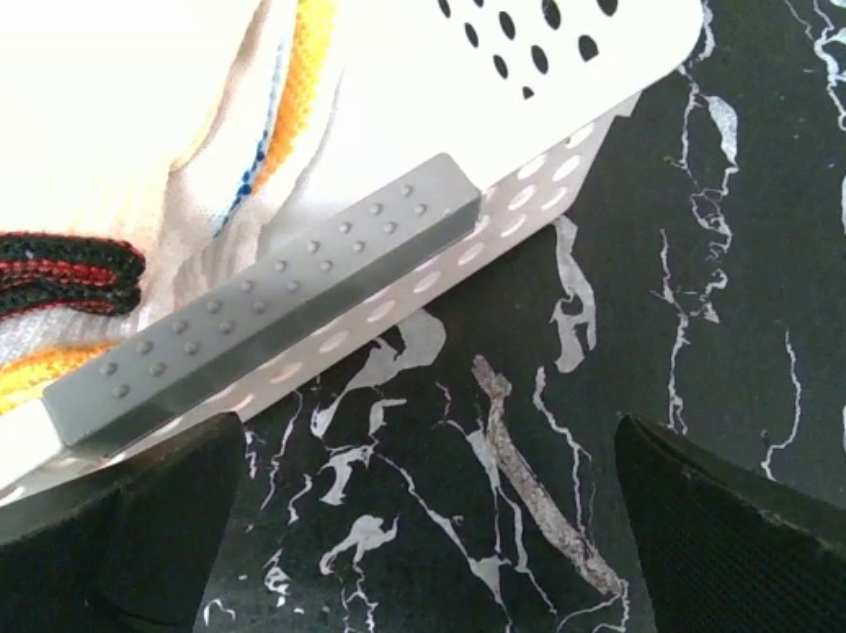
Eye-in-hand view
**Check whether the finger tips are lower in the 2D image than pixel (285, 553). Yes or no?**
No.

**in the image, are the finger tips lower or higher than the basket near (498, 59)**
Lower.

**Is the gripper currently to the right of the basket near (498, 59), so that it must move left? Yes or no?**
No.

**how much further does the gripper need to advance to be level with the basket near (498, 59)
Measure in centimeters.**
11.0 cm.

